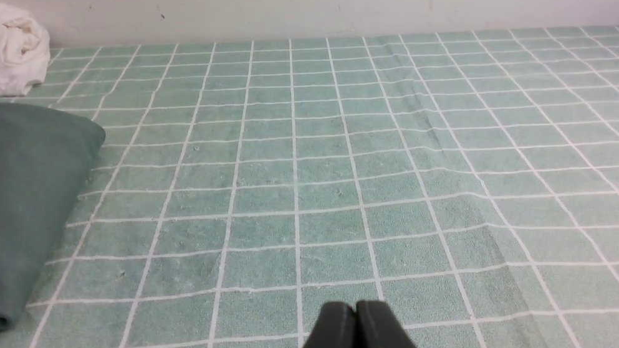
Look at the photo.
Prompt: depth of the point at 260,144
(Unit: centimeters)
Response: 51.0 centimeters.

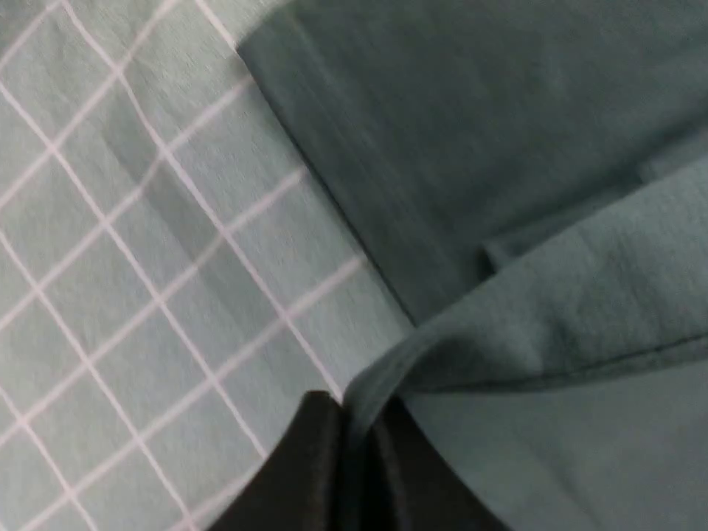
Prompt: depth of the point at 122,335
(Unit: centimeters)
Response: 28.7 centimeters.

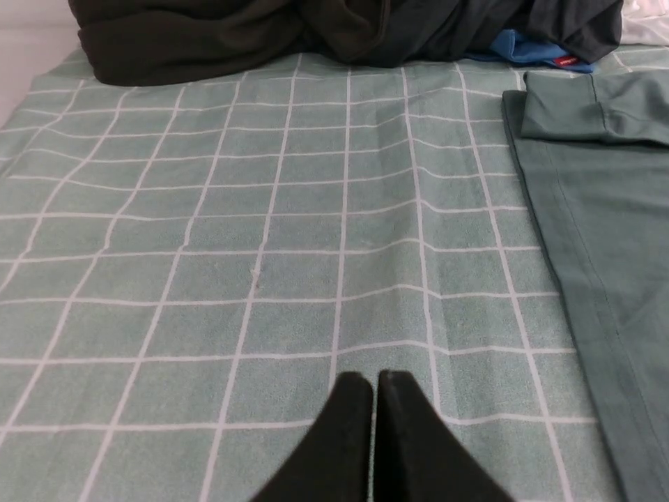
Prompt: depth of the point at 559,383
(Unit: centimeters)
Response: 27.9 centimeters.

